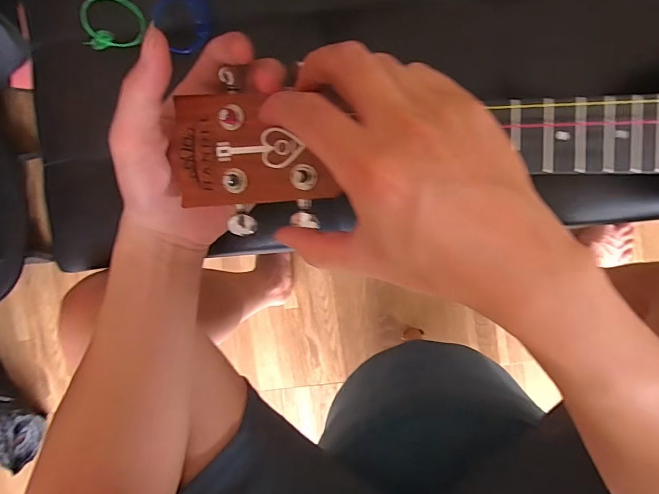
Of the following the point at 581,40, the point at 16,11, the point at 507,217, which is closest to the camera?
the point at 507,217

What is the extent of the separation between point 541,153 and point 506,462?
11.20 inches

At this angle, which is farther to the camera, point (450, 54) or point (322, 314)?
point (322, 314)

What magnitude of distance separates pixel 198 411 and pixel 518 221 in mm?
286

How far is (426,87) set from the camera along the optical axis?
169mm

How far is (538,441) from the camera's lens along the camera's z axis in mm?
371

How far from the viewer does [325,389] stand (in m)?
0.858

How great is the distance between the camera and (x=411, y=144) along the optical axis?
151mm

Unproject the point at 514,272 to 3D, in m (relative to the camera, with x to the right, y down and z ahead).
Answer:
(0.078, 0.010, 0.163)

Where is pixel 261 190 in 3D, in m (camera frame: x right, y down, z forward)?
(-0.037, -0.032, 0.221)

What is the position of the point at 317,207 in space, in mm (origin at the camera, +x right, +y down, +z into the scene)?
(-7, -23, 230)

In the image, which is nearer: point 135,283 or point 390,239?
point 390,239

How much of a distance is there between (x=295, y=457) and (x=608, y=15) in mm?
494

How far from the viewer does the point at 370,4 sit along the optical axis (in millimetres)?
375

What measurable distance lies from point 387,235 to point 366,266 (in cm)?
3.1

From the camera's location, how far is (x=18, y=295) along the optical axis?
971 mm

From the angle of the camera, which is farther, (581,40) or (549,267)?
(581,40)

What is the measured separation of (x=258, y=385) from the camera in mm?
888

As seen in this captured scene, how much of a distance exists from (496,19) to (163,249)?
37.6 centimetres

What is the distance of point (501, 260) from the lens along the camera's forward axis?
0.162 metres

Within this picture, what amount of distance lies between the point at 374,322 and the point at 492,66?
0.560 m

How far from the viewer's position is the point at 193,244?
281 mm

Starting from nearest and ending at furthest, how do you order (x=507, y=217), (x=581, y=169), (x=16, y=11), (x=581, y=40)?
(x=507, y=217)
(x=581, y=169)
(x=581, y=40)
(x=16, y=11)
